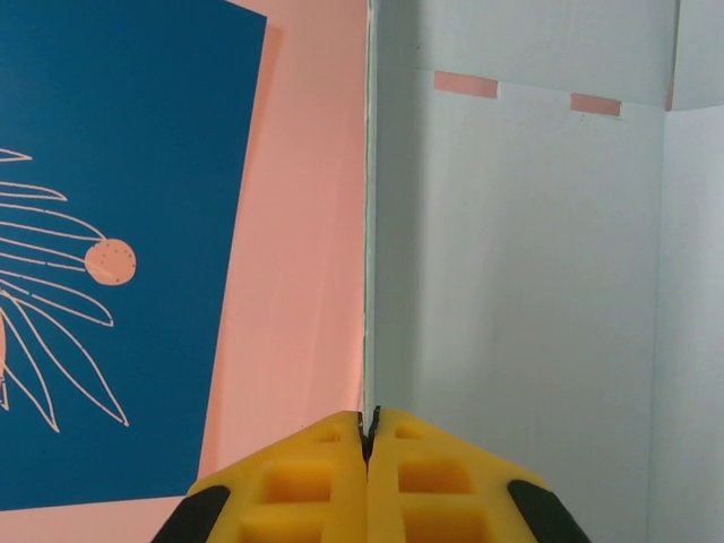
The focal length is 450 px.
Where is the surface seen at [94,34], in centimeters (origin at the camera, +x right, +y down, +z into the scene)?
(-20.1, -17.7, 33.0)

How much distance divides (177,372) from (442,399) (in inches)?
11.97

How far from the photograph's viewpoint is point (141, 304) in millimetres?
357

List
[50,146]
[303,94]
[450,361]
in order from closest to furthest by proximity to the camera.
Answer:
[450,361] < [50,146] < [303,94]

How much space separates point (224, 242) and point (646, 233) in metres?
0.319

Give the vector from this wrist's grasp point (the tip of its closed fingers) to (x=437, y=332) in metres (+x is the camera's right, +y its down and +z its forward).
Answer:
(0.021, -0.017, 0.038)

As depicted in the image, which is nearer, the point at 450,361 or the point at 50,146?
the point at 450,361

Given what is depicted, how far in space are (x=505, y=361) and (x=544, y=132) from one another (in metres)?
0.073

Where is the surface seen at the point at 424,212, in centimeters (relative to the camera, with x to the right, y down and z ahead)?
(1.9, -1.8, 13.4)

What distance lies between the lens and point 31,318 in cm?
32.6

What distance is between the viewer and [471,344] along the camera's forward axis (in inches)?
5.24

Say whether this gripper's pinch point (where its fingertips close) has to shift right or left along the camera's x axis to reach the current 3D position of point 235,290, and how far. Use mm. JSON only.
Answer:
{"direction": "left", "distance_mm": 112}

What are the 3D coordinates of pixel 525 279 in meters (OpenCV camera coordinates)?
(0.050, 0.003, 0.136)

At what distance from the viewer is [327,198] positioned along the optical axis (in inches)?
16.44

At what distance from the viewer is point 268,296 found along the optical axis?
400 mm

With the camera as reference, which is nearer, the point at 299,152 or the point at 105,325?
the point at 105,325

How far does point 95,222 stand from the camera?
0.339m

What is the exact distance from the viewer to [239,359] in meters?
0.392

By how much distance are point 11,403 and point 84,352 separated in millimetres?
57

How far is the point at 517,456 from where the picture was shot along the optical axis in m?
0.135

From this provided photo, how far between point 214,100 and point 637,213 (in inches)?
13.20

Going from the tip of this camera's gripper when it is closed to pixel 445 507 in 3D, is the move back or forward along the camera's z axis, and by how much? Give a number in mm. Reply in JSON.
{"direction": "back", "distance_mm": 35}

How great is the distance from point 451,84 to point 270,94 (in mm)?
292

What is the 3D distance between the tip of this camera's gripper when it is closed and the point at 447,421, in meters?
0.045

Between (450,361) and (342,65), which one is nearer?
(450,361)

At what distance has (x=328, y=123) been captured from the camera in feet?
1.356

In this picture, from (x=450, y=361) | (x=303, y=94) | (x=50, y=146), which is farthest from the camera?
(x=303, y=94)
